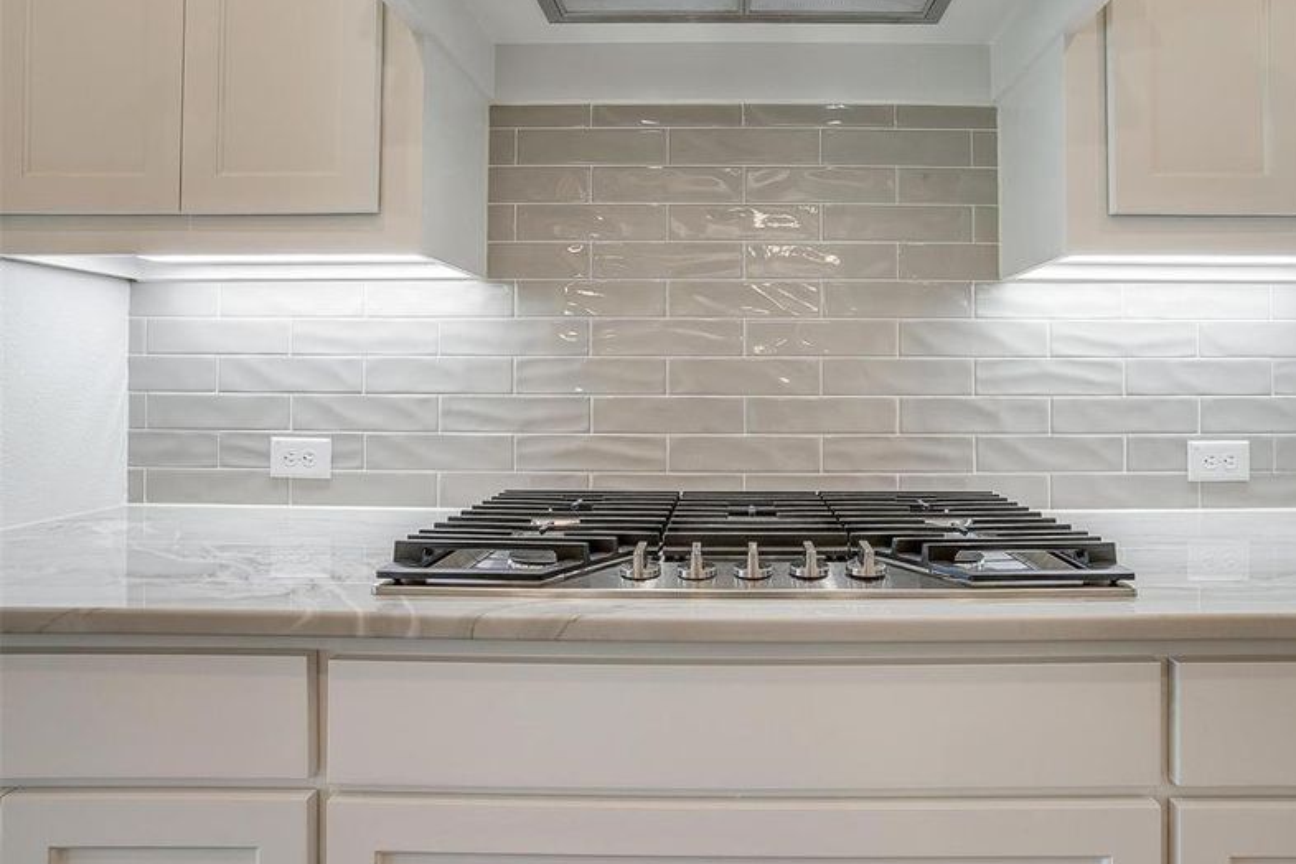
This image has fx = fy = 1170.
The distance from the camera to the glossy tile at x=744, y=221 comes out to 2.1 m.
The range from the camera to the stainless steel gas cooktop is 1.5 m.
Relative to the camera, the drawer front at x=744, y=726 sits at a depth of 1.4 m.
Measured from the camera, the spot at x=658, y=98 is 2.1 m away.
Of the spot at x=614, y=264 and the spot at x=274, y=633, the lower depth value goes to the spot at x=274, y=633.
